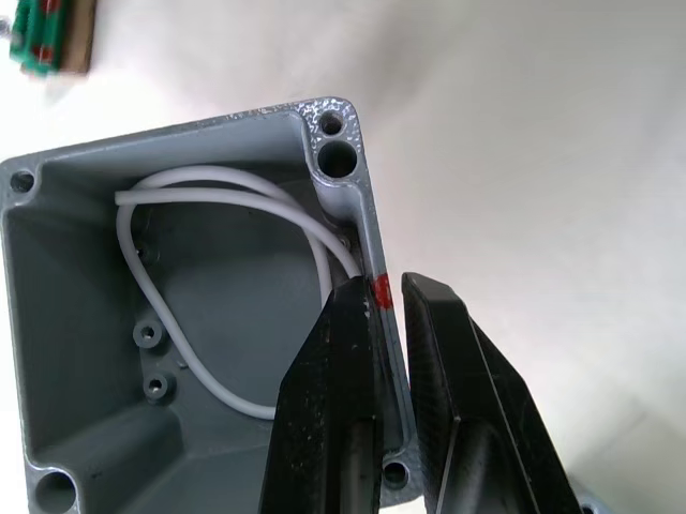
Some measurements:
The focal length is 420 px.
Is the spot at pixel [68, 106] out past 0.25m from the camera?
nope
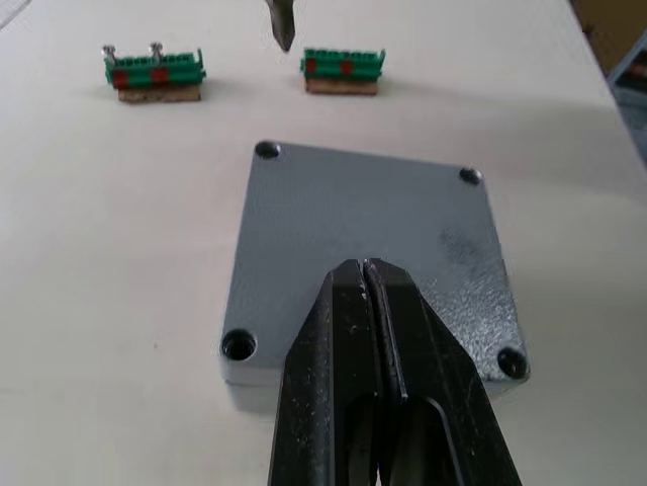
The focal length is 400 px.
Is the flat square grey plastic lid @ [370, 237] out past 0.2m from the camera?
nope
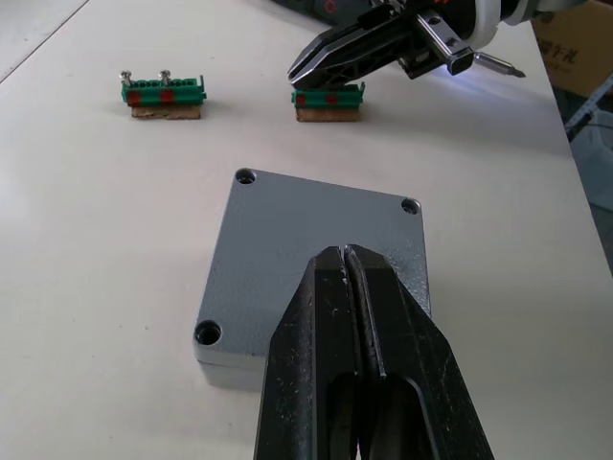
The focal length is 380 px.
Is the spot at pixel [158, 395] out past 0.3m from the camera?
nope
